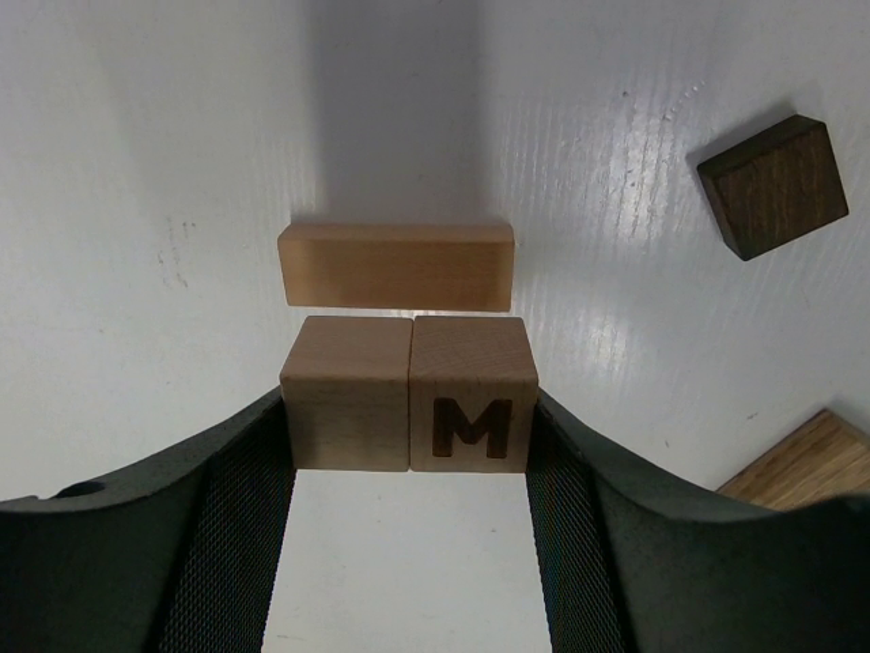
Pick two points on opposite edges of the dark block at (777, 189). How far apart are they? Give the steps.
True span: about 3.2 cm
Opposite edges: (753, 136), (798, 235)
Span in the image = sqrt((798 - 753)^2 + (235 - 136)^2) = 109 px
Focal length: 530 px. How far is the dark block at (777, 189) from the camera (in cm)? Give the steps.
Depth = focal length * true span / span in the image = 530 * 3.2 / 109 = 15.6 cm
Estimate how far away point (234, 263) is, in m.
0.189
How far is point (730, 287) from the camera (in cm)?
17.9
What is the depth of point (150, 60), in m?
0.157
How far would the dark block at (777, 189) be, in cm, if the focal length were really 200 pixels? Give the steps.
Depth = focal length * true span / span in the image = 200 * 3.2 / 109 = 5.9 cm
